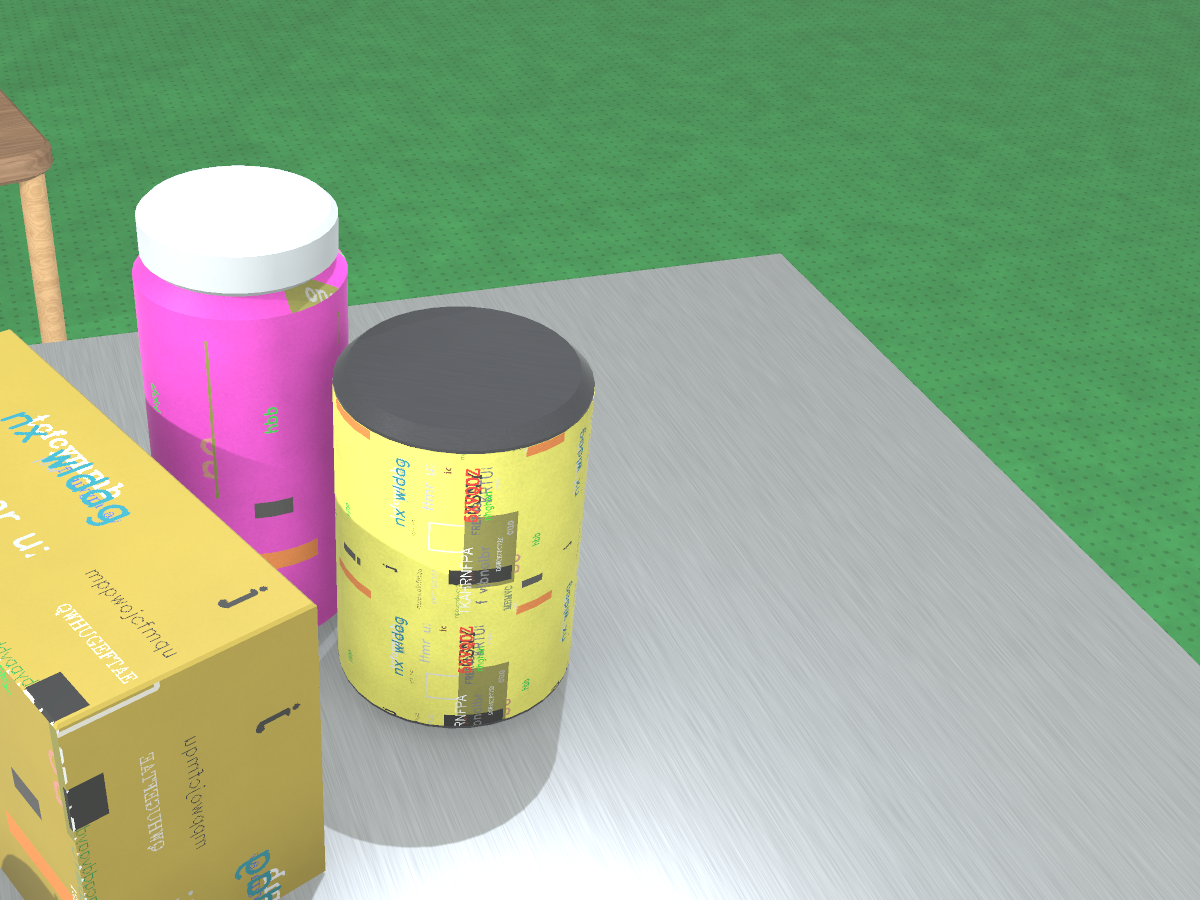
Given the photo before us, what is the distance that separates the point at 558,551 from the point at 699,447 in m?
0.17

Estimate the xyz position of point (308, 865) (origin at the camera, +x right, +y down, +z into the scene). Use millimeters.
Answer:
(-78, 112, 411)

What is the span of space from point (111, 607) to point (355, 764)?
0.387 feet

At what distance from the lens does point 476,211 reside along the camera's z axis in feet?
8.68

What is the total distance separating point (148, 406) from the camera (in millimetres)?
449

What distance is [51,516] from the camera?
1.252 ft

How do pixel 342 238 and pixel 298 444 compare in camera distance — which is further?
pixel 342 238

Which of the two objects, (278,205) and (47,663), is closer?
(47,663)

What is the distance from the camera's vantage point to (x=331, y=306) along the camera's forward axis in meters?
0.43

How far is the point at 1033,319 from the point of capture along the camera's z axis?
2485 millimetres

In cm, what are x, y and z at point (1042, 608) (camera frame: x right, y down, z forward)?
(15.5, 5.6, 53.7)

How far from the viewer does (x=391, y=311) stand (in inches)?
26.40

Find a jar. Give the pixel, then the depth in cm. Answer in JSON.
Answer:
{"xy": [247, 356], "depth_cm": 42.2}

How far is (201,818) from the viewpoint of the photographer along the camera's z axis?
371 mm

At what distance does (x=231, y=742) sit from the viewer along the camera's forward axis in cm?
36.5

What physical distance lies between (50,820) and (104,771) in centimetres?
2.6

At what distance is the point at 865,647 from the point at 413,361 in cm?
18.7
